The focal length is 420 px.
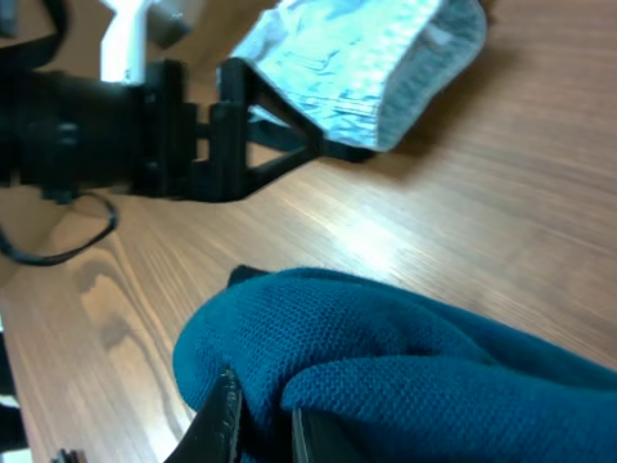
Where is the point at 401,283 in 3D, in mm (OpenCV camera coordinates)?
(79, 45, 367)

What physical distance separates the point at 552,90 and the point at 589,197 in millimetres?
119

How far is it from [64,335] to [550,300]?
556 mm

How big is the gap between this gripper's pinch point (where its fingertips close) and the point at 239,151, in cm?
11.8

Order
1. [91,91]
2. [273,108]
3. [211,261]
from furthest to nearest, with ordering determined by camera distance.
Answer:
[211,261]
[273,108]
[91,91]

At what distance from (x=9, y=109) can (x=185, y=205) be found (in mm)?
397

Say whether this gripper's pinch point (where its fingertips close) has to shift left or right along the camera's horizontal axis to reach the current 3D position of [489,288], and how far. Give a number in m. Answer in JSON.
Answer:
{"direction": "right", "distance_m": 0.147}

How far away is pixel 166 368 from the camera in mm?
431

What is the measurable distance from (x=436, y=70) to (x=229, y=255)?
11.49 inches

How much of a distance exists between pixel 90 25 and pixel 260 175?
0.604 meters

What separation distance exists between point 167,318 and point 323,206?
0.218 meters

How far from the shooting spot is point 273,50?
53.1cm

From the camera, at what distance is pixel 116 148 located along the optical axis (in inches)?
7.37

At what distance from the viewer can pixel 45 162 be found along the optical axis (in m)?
0.172

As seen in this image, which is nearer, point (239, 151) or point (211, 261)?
point (239, 151)

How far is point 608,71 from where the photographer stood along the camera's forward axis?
382 millimetres

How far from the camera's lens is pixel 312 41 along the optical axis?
503 millimetres

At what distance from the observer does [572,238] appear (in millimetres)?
327

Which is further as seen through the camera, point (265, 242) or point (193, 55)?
point (193, 55)

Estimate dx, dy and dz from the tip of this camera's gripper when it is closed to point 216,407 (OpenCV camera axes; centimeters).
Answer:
(-0.7, -0.5, -2.5)

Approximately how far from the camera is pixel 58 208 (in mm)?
686

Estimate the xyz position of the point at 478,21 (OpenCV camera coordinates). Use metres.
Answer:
(0.166, -0.206, 0.421)

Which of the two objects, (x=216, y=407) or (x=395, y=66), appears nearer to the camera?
(x=216, y=407)

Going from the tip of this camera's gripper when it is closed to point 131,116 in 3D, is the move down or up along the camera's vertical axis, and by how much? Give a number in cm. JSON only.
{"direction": "up", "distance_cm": 8.9}

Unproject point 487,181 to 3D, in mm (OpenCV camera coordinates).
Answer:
(157, -44, 380)

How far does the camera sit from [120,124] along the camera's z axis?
0.187m

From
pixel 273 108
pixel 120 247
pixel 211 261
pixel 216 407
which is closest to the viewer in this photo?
pixel 216 407
